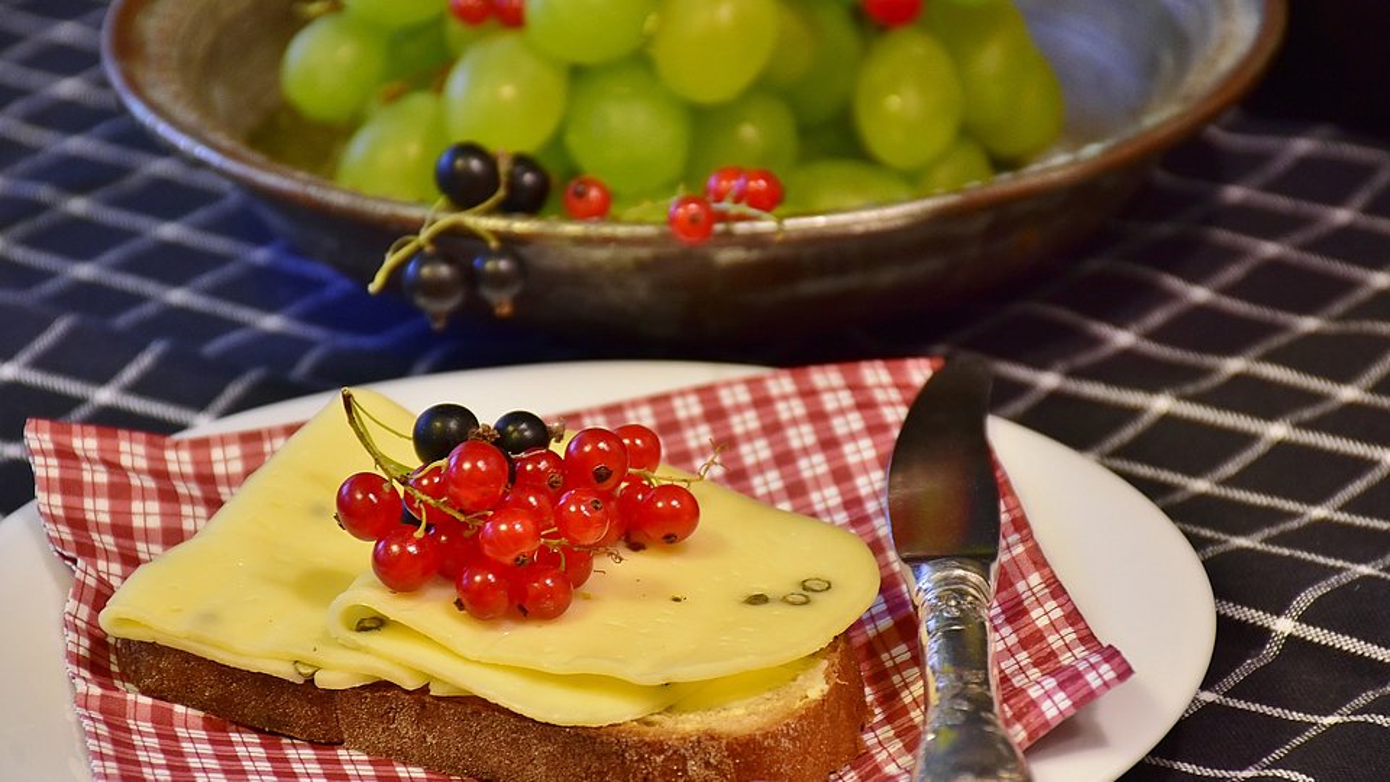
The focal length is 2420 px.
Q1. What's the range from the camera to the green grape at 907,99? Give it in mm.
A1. 423 mm

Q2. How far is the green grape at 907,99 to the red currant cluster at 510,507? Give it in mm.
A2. 138 mm

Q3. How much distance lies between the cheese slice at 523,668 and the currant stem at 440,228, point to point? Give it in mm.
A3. 97 mm

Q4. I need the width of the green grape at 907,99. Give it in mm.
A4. 19 mm

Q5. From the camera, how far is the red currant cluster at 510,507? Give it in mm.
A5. 319 mm

